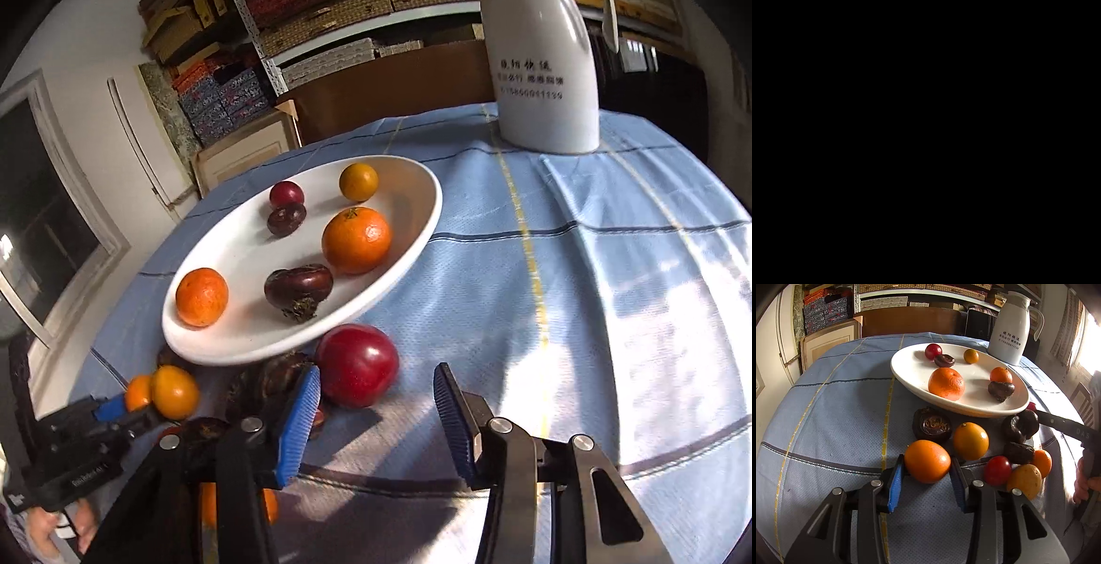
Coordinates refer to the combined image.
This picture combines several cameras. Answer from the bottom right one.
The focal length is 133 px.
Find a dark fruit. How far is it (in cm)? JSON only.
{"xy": [932, 425], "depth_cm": 13.4}
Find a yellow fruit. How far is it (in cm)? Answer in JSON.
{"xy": [971, 441], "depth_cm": 11.4}
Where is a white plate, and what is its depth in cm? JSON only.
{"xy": [911, 370], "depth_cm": 22.6}
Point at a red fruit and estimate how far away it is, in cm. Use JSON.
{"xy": [997, 470], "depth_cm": 10.6}
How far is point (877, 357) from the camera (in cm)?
28.5
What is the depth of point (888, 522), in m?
0.089
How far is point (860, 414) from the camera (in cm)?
16.4
